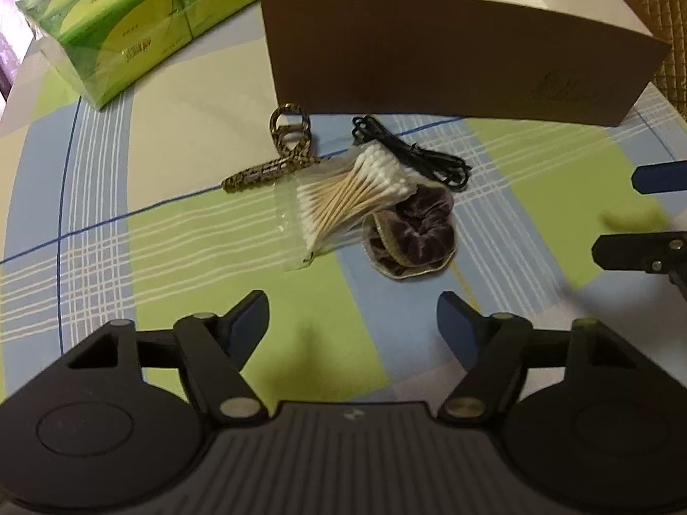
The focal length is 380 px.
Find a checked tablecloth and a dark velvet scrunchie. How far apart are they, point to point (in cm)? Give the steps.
Checked tablecloth: pixel (104, 237), depth ≈ 25.3 cm
Dark velvet scrunchie: pixel (416, 232), depth ≈ 22.7 cm
Gap in the image plane ≈ 23.1 cm
Depth gap = 25.3 - 22.7 = 2.6 cm
Straight-line distance = √(gap in the image plane² + depth gap²) = √(23.1² + 2.6²) = 23.2 cm
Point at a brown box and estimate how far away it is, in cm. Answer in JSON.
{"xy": [445, 57], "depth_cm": 26.2}
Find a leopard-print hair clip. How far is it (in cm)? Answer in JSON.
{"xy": [280, 155], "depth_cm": 27.6}
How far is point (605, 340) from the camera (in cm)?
7.6
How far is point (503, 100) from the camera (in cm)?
30.1
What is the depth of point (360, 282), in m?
0.24
